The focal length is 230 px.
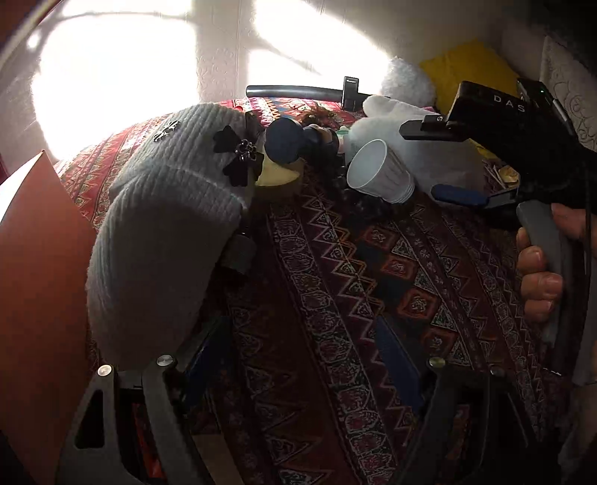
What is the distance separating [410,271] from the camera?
20.1 cm

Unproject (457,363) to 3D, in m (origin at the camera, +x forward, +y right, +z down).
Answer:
(0.153, 0.145, 0.100)

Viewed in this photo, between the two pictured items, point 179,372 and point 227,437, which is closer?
point 179,372

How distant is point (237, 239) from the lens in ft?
0.529

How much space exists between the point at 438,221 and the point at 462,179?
0.204ft

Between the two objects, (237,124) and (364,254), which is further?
(364,254)

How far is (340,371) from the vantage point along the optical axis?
0.495 feet

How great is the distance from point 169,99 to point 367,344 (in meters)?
0.568

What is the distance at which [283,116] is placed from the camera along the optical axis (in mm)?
328

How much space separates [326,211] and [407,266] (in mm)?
98

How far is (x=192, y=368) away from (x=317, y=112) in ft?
1.237

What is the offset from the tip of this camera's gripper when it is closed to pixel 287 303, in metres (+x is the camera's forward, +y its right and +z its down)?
(0.046, -0.008, 0.005)

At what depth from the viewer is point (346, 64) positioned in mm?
403

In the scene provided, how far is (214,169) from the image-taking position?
13.3cm

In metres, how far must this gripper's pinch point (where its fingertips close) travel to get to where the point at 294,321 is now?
0.043

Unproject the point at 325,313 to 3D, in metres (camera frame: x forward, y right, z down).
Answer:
(0.174, 0.022, 0.048)

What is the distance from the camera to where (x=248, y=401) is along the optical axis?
0.133 metres

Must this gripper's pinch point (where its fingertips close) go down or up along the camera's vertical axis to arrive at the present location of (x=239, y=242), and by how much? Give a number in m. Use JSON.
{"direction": "up", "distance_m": 0.042}

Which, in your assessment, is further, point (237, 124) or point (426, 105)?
point (426, 105)

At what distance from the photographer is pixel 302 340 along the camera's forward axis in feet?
0.532

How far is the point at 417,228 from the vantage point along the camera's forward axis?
9.11 inches

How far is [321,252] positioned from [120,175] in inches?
6.82

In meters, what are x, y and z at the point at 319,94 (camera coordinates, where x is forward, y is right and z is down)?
(0.389, 0.043, -0.323)

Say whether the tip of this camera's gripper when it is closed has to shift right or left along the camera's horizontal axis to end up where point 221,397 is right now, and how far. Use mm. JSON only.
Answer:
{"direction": "left", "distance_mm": 54}

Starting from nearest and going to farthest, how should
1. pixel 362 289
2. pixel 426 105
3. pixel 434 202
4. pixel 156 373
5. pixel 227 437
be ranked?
pixel 156 373 → pixel 227 437 → pixel 362 289 → pixel 434 202 → pixel 426 105

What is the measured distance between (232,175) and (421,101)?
52.7cm

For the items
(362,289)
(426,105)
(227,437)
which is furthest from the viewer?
(426,105)
